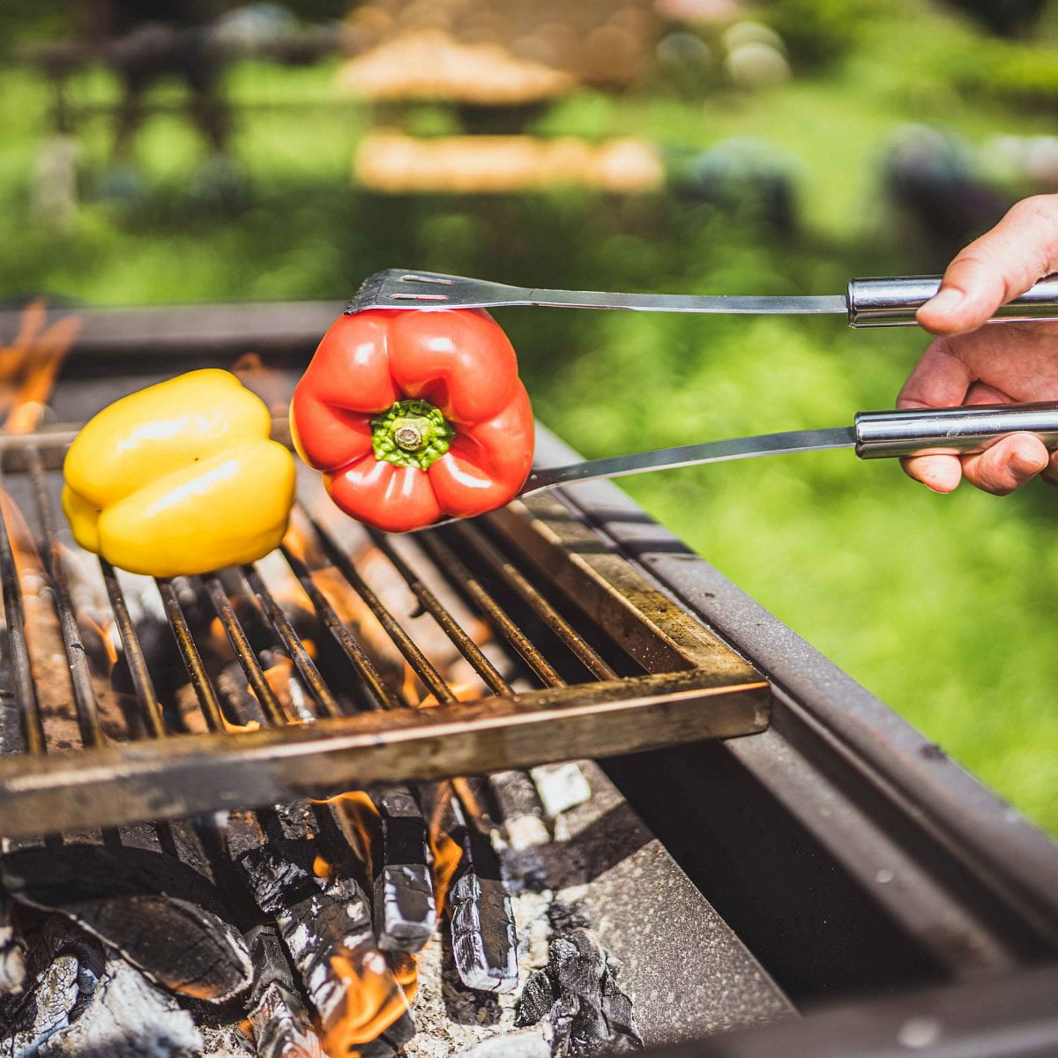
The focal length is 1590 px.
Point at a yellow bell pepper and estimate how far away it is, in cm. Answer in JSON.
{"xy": [179, 478], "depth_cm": 59.3}
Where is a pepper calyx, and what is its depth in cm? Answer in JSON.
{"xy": [411, 434], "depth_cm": 56.8}
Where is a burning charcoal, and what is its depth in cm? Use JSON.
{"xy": [476, 905], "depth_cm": 52.3}
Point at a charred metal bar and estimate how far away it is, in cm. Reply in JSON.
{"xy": [64, 609], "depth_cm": 56.1}
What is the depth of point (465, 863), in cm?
54.2
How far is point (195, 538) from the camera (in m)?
0.592
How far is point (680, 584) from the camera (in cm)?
55.9
